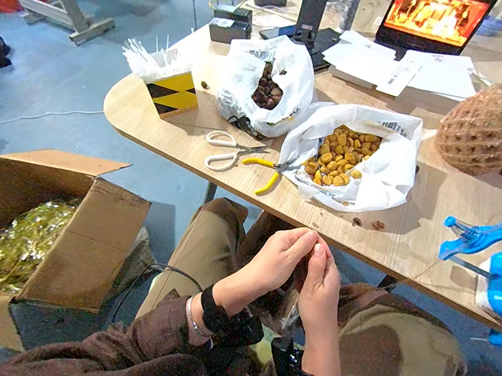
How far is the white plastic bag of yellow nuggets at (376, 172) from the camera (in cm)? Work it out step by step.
Edge pixels: (279, 157), (417, 157)
Actual size across the line of sight: about 27.6 cm
Size in pixels = 417 - 279 = 138 px
Focal length: about 220 px
Distance = focal length * actual size / size in pixels = 220 * 27.6 / 138 = 44.0 cm
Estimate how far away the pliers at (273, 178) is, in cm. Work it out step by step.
Edge pixels: (242, 160), (295, 160)
Actual size across the line of sight: about 11.4 cm
Size in pixels = 295 - 242 = 53 px
Distance = focal length * actual size / size in pixels = 220 * 11.4 / 53 = 47.3 cm
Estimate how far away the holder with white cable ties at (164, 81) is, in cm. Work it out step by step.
Edge pixels: (132, 38), (178, 112)
Actual size across the line of sight: about 20.3 cm
Size in pixels = sqrt((178 - 132)^2 + (112 - 38)^2) = 87 px
Distance = focal length * actual size / size in pixels = 220 * 20.3 / 87 = 51.3 cm
